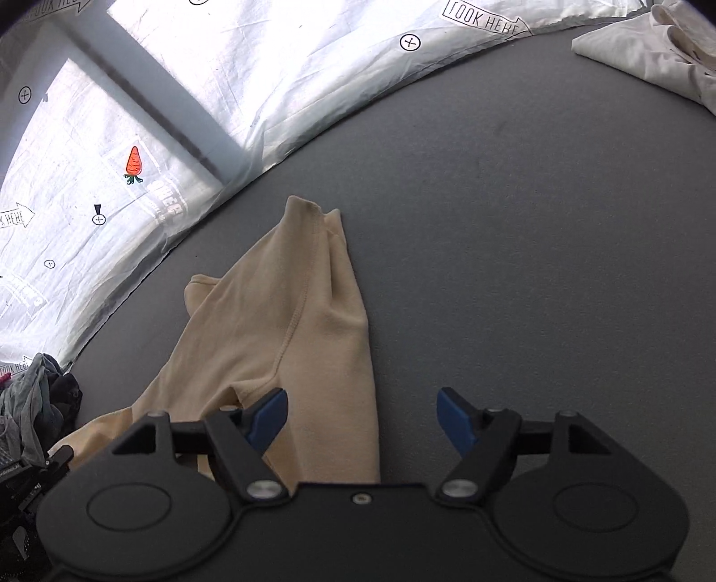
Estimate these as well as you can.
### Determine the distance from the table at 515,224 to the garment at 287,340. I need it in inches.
Around 6.8 inches.

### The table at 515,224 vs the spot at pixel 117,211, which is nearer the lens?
The table at 515,224 is nearer.

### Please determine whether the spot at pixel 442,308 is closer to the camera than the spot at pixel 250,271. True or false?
True

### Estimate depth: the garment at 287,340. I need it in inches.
Around 8.2 inches.

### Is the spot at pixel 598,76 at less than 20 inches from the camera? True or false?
True

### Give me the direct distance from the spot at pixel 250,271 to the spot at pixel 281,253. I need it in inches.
Around 1.3 inches.

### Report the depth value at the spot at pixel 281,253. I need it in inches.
9.1 inches from the camera.

